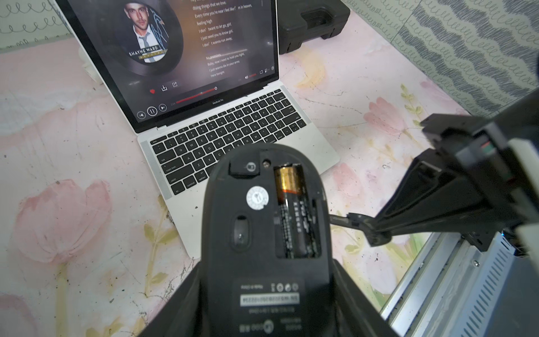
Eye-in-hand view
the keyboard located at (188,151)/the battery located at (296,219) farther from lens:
The keyboard.
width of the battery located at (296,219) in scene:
1.3 cm.
